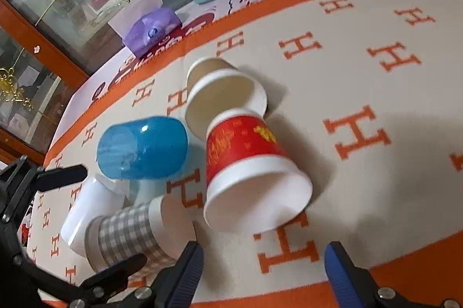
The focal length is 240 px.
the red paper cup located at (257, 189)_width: 63 millimetres
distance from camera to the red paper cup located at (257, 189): 168 millimetres
